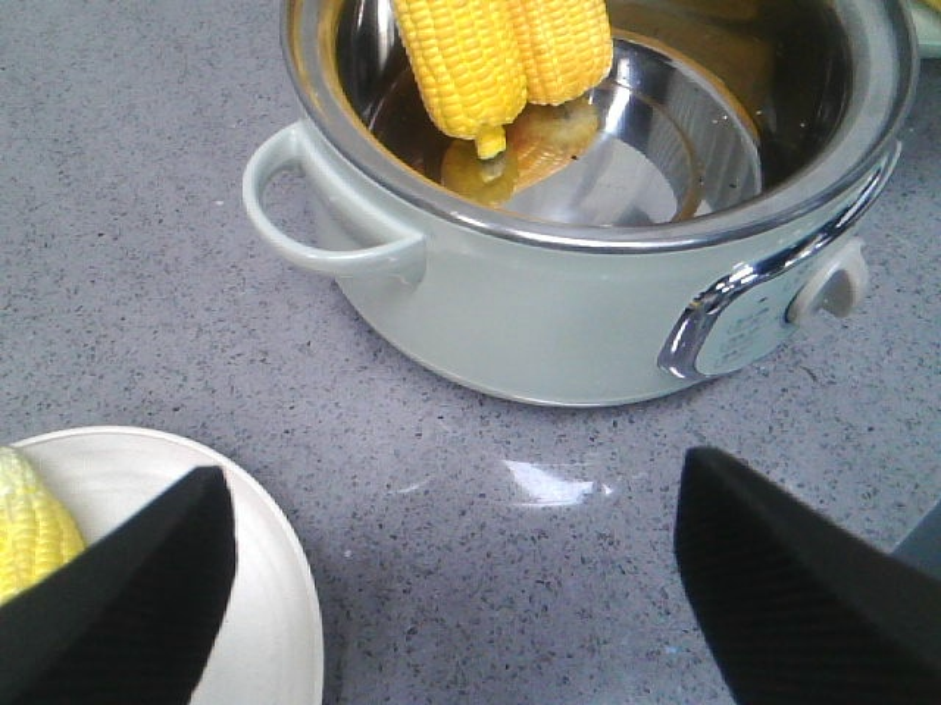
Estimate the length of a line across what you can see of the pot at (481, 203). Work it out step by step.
Physical size ≈ 21.3 cm
Endpoints: (246, 203), (871, 203)
Size in the image = 871 - 246 = 625 px
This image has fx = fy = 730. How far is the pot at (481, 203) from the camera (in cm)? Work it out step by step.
Depth = focal length * physical size / size in the image = 730 * 21.3 / 625 = 24.9 cm
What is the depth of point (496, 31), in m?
0.308
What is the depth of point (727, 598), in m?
0.104
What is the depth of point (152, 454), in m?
0.307
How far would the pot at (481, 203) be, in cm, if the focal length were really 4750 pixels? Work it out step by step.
Depth = focal length * physical size / size in the image = 4750 * 21.3 / 625 = 161.9 cm
